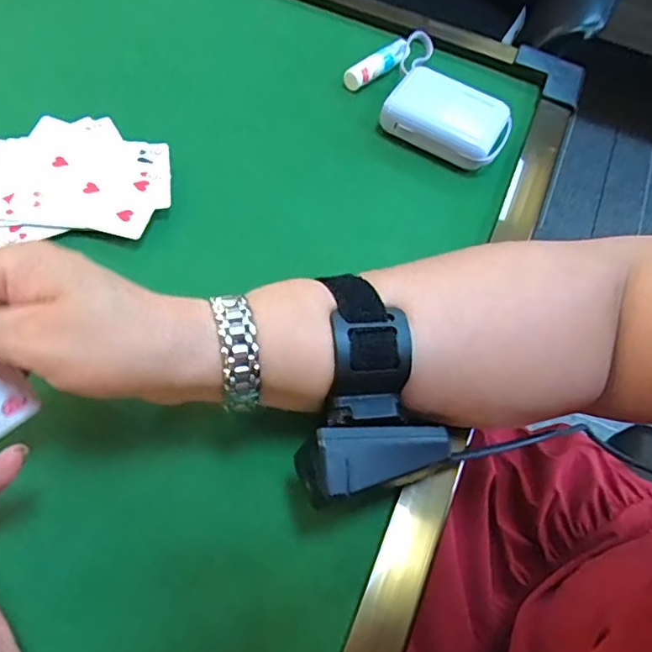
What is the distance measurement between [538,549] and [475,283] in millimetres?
253

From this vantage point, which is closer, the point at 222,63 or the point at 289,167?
the point at 289,167

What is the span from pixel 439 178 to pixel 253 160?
13.8 centimetres

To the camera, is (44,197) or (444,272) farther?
(44,197)

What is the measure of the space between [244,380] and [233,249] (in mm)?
139

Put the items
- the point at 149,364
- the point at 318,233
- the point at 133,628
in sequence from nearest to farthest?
the point at 149,364
the point at 133,628
the point at 318,233

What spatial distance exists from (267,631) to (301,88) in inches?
14.50

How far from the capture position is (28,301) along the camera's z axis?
21.4 cm

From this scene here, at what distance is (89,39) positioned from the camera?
424 mm

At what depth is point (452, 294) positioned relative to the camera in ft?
0.859

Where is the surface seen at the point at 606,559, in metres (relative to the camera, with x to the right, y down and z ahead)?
(0.192, 0.161, 0.388)

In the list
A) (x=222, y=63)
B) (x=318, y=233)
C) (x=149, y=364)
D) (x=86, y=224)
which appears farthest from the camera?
(x=222, y=63)

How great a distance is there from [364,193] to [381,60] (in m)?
0.131

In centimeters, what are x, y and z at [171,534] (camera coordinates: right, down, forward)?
(-7.7, 10.4, 26.6)

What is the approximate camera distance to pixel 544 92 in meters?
0.472

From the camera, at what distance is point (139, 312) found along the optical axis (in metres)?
0.217

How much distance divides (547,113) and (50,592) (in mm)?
478

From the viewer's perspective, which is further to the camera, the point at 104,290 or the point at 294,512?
the point at 294,512

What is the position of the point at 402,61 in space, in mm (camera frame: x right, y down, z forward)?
(63, -218, 455)

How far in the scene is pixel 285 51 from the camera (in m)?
0.434

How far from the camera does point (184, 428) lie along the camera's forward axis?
0.286 metres

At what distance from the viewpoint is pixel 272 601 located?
0.260 metres

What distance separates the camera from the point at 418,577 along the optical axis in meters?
0.511
